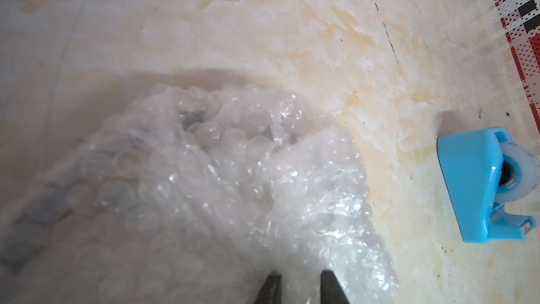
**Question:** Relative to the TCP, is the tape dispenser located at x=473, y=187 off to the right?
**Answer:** yes

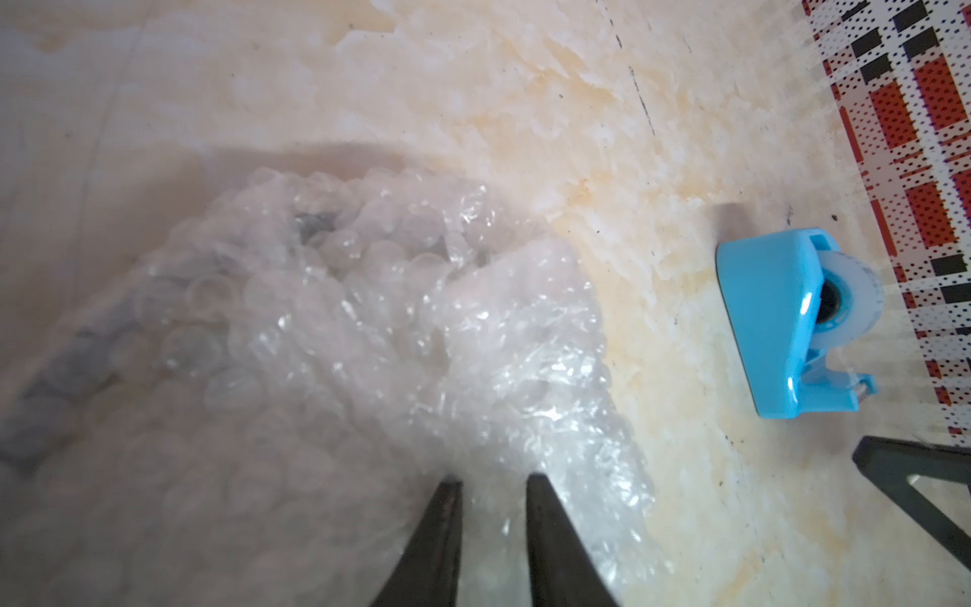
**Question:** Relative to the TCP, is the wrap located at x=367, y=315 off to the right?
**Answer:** no

